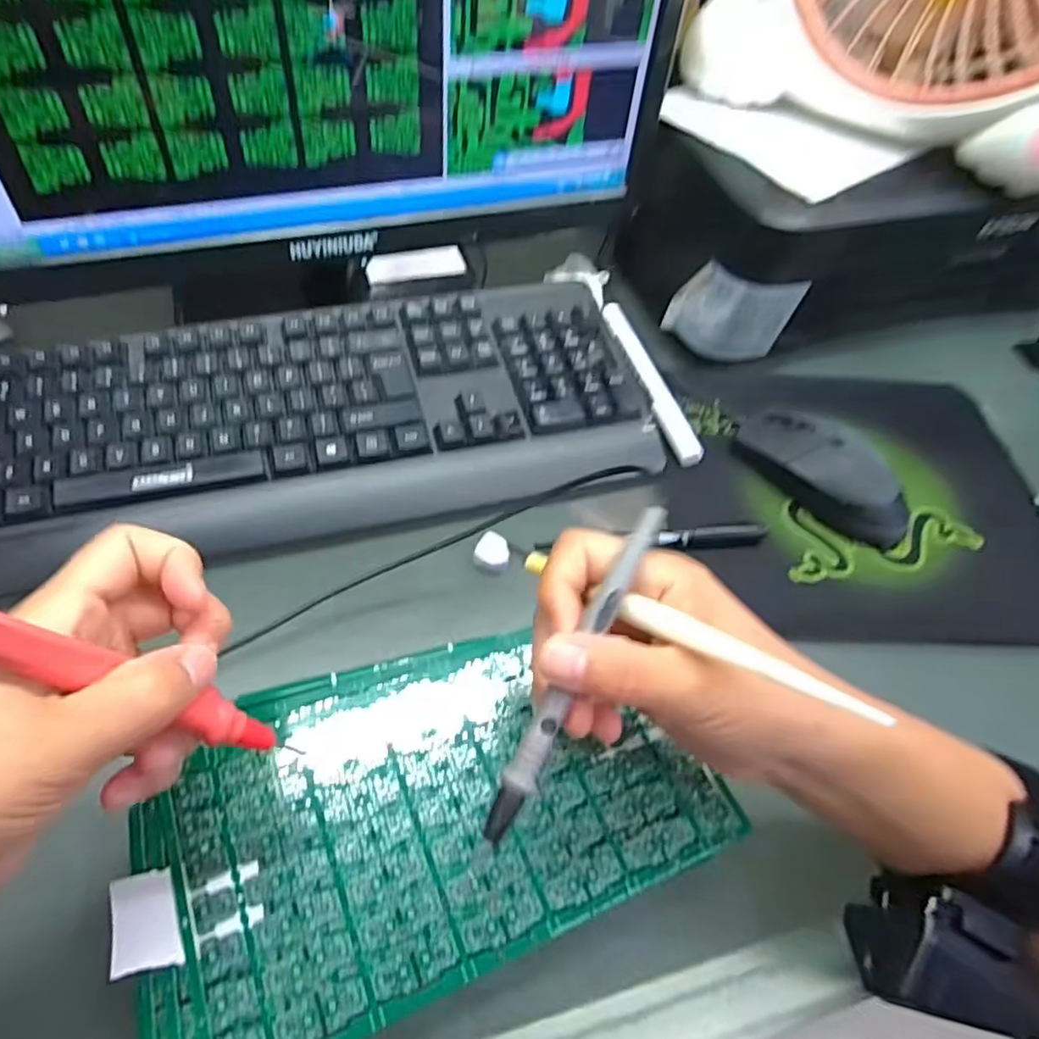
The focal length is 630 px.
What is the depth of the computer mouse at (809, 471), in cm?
39.4
